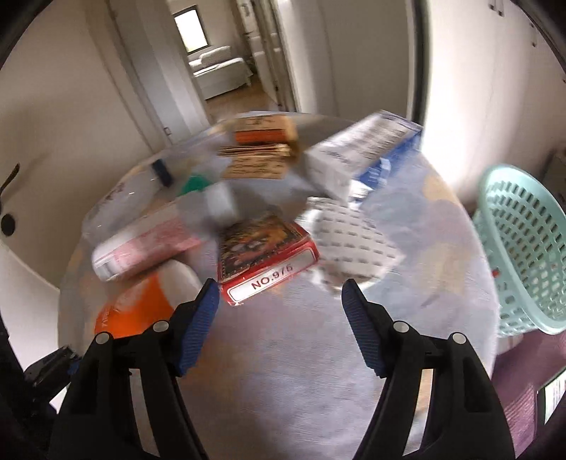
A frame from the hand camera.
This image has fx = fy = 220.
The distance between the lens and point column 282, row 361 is 13.1 cm.
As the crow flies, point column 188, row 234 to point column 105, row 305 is 15.7 cm.
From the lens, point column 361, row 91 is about 64.4 cm away.
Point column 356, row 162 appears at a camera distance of 16.4 cm.
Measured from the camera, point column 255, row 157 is 26.0 cm away.
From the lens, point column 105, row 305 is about 18.3 cm away.
